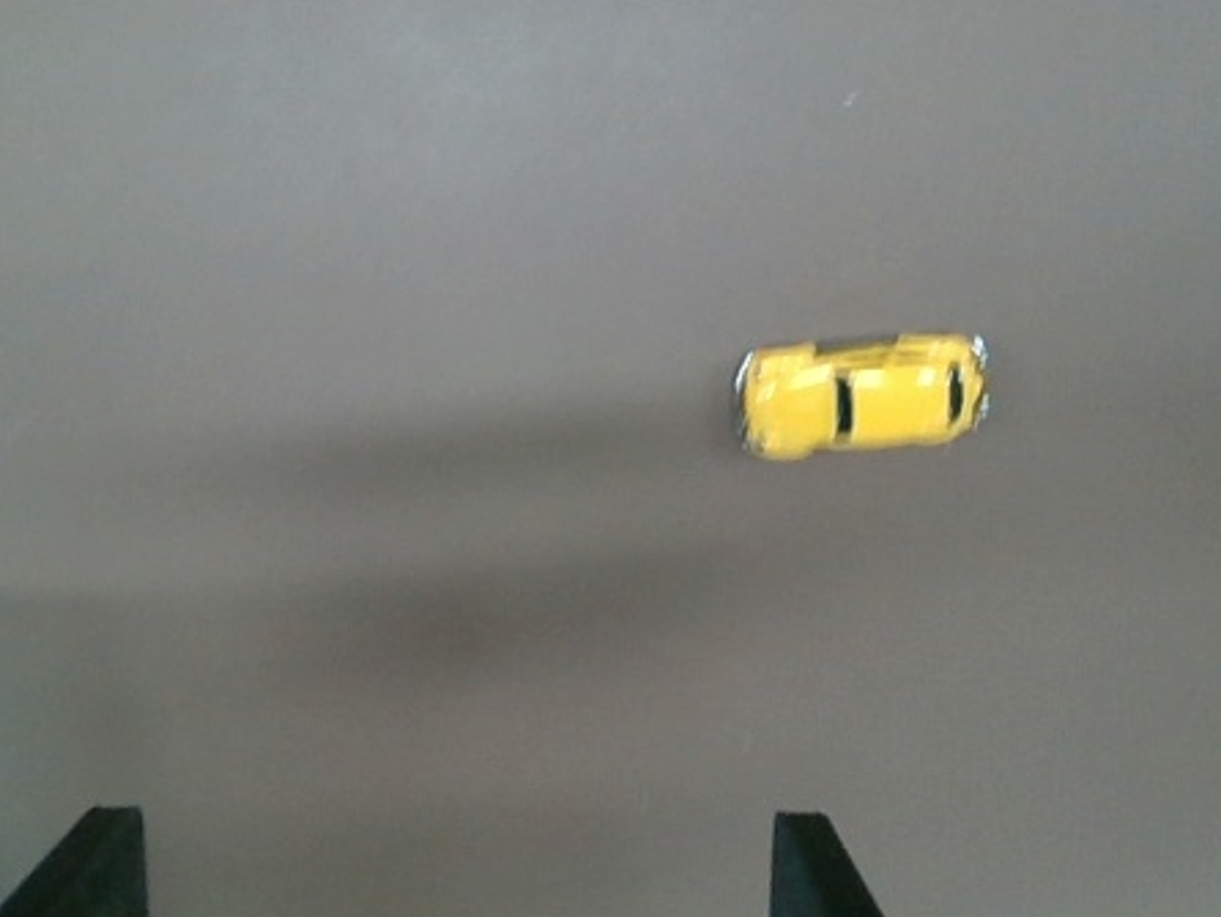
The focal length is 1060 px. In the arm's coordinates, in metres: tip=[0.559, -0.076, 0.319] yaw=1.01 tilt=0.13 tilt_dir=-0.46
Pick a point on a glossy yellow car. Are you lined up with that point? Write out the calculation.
Glossy yellow car: at (896, 392)
Where the gripper would land: (499, 415)
Error right in the picture ≈ 0.170 m
Error up in the picture ≈ 0.013 m
Picture right, in the arm's axes = (cos(yaw), sin(yaw)) = (cos(1.01), sin(1.01)) = (0.532, 0.847)
Picture up, in the arm's axes = (-sin(yaw), cos(yaw)) = (-0.847, 0.532)
Move = error right * picture right + error up * picture up = 0.170 * (0.532, 0.847) + 0.013 * (-0.847, 0.532) = (0.079, 0.151) m
Target = tip + move = (0.559, -0.076) + (0.079, 0.151) = (0.638, 0.075) m
Distance to move = sqrt(0.079^2 + 0.151^2) = 0.170 m
Lined up (within 0.02 m)? 0.170 >= 0.02, so no
